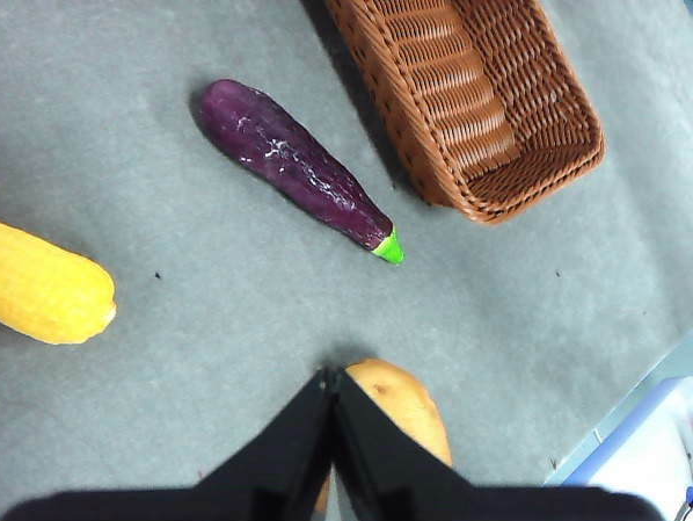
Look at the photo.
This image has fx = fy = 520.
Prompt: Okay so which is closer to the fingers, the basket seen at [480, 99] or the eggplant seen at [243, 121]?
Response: eggplant

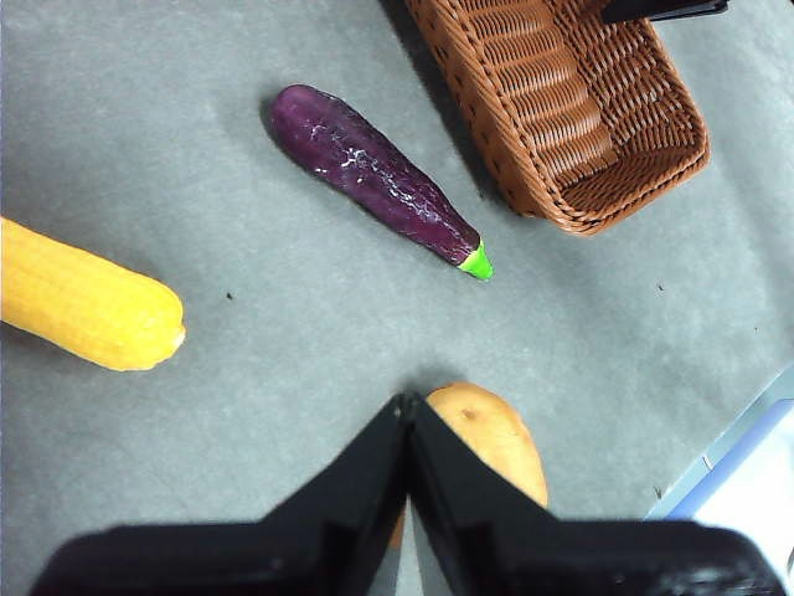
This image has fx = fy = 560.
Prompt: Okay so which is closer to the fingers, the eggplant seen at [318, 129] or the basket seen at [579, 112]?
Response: eggplant

